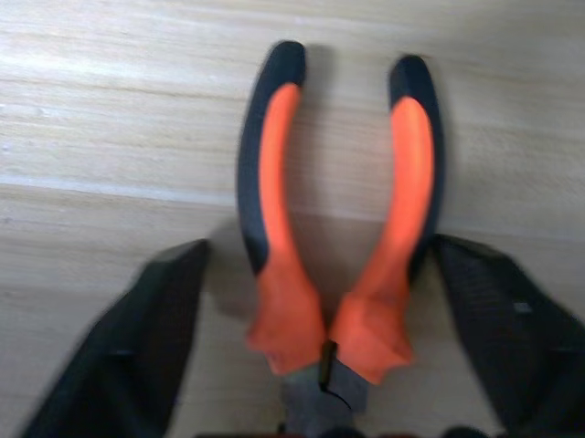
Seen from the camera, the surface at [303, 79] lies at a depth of 10.5 cm.
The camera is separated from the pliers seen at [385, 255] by 9.7 cm.
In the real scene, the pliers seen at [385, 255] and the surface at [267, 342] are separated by 3.9 cm, point to point.
